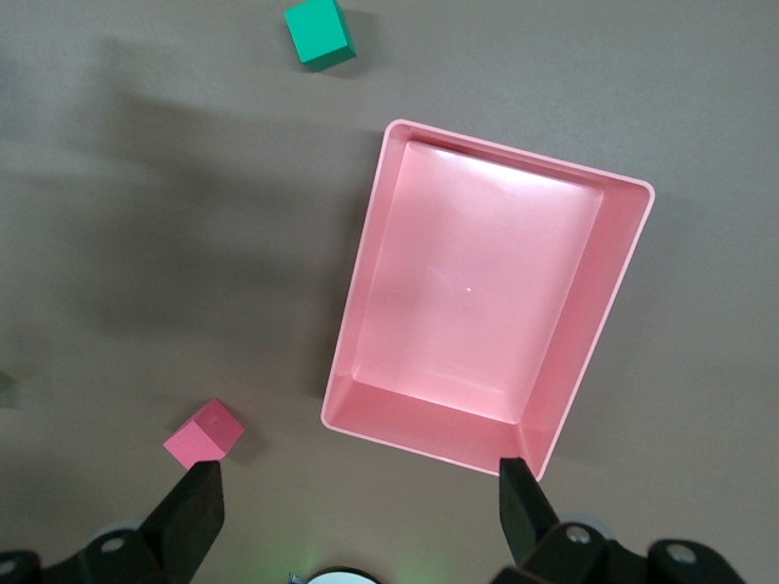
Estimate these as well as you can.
Input: Does the green cube at [323, 41] lie closer than 1000 mm to the tips of the claw?
Output: yes
Input: the depth at the pink bin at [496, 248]?
Output: It's roughly 529 mm from the lens.
Input: To aim at the pink bin, where should the TCP go, across and up or down?
Output: That's 131 mm right and 67 mm up.
